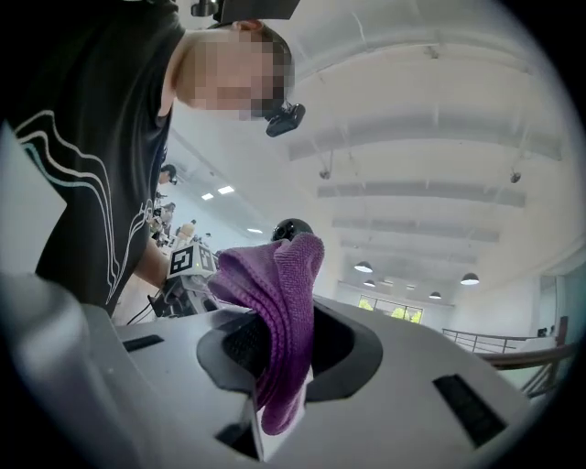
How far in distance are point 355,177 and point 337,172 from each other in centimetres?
47.6

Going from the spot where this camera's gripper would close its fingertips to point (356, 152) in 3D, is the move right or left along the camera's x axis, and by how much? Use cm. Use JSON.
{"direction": "right", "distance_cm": 135.8}

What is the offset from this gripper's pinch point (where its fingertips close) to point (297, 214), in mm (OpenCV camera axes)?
(131, -524, 3781)

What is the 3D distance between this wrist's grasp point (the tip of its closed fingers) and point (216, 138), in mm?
2737

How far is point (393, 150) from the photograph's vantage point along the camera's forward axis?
2129mm

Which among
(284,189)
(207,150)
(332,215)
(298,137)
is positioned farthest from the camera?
(332,215)

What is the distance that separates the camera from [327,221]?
5.204 m

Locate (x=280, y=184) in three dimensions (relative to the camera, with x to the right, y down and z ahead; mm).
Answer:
(-289, -1121, 3202)

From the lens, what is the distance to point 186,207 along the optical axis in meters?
5.967

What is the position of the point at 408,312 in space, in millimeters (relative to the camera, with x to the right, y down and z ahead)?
(5889, 4137, 5172)

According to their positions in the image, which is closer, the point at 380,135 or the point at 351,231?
the point at 380,135

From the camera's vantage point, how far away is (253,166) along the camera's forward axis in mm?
2561

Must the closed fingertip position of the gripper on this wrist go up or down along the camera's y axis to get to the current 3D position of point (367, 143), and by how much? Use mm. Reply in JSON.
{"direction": "up", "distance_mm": 1718}

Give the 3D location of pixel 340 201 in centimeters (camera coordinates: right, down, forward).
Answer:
(147.0, -91.3, 411.1)

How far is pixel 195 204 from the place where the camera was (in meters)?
6.259

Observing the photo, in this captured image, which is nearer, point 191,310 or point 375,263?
point 191,310

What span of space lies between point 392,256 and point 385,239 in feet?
4.369

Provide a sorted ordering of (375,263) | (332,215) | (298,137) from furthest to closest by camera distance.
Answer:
1. (375,263)
2. (332,215)
3. (298,137)

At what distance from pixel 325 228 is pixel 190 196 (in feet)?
22.180

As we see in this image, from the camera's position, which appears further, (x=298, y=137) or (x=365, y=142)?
(x=298, y=137)

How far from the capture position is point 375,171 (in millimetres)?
2795

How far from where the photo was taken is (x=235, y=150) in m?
2.213

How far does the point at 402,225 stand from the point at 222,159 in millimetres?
5092

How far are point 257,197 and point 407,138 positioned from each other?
3.076 metres

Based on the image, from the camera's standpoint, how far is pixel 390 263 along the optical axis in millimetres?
5441

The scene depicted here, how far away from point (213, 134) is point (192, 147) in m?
0.426

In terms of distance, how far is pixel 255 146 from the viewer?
247.8 centimetres
